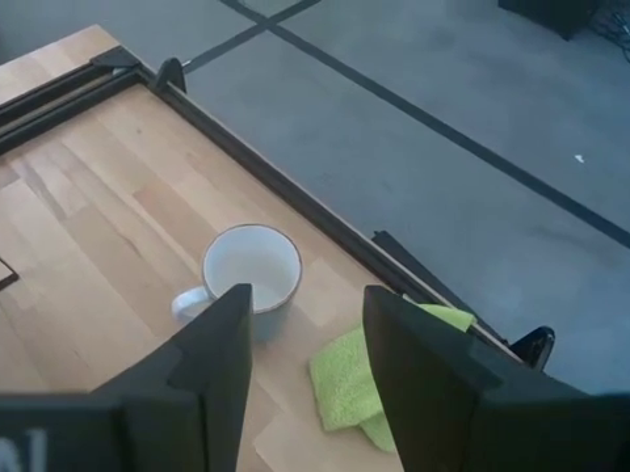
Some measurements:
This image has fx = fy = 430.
Your fingertips get to the lime-green cloth at (339, 365) if you move the hand 5.1 centimeters to the right, 21.7 centimeters down and 26.0 centimeters forward.
The white mug at (252, 256) lies roughly 30.0 centimeters from the fingertips.
